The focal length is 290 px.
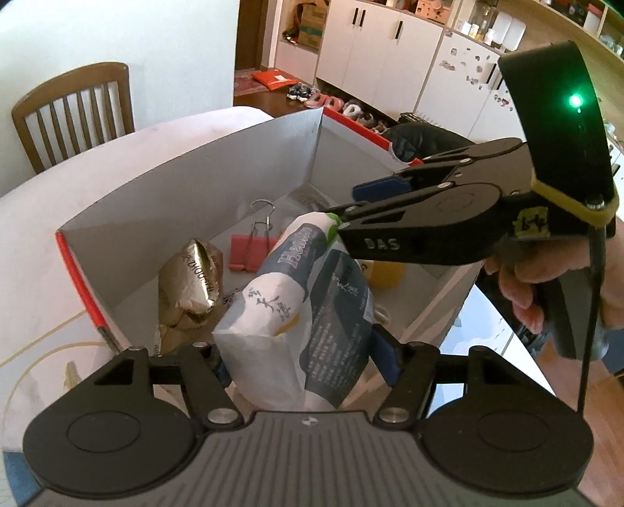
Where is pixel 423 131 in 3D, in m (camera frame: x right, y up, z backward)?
(0.232, 0.263, -0.521)

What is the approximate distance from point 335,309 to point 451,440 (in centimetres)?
8.1

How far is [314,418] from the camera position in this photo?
5.9cm

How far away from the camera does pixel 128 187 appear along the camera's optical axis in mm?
172

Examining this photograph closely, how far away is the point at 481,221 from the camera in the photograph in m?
0.094

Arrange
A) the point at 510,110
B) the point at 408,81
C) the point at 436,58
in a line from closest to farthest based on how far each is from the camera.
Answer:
the point at 510,110, the point at 436,58, the point at 408,81

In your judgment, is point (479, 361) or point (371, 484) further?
point (479, 361)

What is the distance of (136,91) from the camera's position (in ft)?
2.630

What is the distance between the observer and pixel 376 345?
0.403 ft

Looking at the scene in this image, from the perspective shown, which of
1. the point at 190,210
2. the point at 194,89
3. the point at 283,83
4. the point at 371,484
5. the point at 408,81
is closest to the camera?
the point at 371,484

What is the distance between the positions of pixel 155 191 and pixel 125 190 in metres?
0.027

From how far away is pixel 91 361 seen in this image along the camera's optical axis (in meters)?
0.191

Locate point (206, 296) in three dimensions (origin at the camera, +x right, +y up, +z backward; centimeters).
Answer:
(-6.8, -2.4, -18.5)

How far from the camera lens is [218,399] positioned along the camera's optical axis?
0.218ft

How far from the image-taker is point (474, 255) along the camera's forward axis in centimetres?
10.1

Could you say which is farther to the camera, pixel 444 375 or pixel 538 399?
pixel 444 375

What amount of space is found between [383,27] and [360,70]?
405 millimetres

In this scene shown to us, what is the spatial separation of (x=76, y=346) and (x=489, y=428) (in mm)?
294

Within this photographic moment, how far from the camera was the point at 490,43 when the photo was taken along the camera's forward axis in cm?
118.4

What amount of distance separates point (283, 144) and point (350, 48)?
213.3cm

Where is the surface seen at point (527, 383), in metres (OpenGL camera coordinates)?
(0.062, -0.035, -0.061)

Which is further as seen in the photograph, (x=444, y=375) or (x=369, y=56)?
(x=369, y=56)

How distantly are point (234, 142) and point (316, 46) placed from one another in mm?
2478
